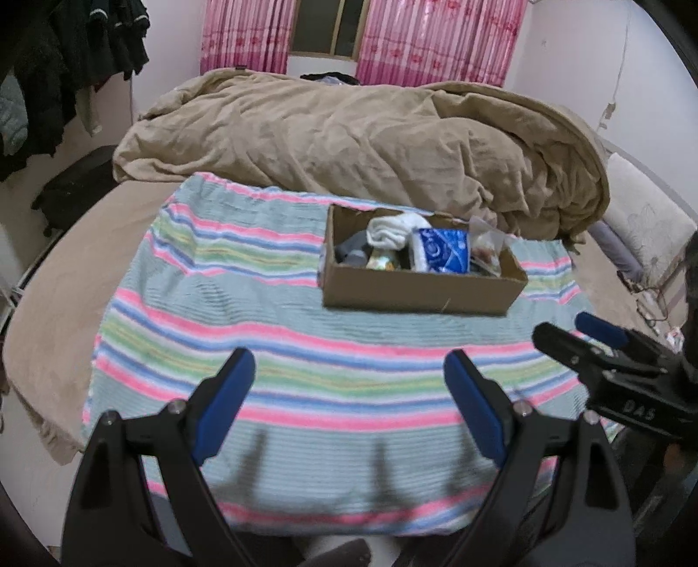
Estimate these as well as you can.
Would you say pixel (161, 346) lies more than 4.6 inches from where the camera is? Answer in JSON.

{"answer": true}

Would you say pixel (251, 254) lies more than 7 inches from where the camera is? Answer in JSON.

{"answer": true}

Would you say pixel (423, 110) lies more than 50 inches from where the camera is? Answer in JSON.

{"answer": false}

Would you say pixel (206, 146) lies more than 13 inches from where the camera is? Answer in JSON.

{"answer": true}

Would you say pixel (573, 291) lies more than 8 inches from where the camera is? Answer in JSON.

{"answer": true}

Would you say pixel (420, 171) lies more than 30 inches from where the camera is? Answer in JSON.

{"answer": false}

